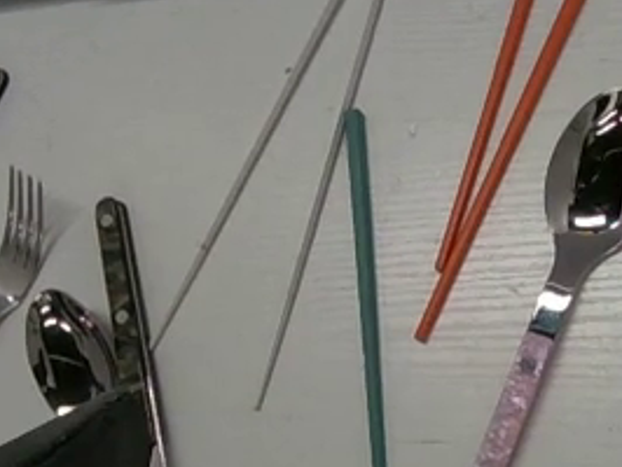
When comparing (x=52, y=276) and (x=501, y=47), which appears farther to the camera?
(x=52, y=276)

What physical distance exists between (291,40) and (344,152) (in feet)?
0.199

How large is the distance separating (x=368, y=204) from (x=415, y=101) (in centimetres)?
4.8

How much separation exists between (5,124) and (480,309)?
25.6cm

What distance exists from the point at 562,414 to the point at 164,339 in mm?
176

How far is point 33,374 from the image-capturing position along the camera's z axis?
0.408 metres

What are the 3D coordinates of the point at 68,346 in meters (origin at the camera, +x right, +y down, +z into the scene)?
(-0.101, 0.049, 0.401)

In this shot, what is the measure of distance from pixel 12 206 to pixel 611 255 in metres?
0.278

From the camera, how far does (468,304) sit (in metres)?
0.359

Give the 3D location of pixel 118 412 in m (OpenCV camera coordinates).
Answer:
(-0.028, 0.026, 0.137)

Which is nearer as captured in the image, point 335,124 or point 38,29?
point 335,124

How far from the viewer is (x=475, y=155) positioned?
370 millimetres

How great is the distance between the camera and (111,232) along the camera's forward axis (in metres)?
0.424

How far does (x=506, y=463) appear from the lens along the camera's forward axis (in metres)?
0.333

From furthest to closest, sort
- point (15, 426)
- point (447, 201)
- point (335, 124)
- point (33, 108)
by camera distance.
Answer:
point (33, 108) → point (15, 426) → point (335, 124) → point (447, 201)

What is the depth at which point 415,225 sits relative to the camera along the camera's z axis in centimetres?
37.6

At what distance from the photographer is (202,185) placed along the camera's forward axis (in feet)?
1.379

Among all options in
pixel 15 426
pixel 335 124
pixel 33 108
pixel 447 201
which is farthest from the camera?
pixel 33 108

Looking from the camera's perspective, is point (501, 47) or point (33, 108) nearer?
point (501, 47)

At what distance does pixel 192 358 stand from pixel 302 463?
2.71 inches

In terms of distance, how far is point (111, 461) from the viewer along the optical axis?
134 millimetres

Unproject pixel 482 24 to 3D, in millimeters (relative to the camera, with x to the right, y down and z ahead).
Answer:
(73, -87, 385)

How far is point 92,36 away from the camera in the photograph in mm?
464
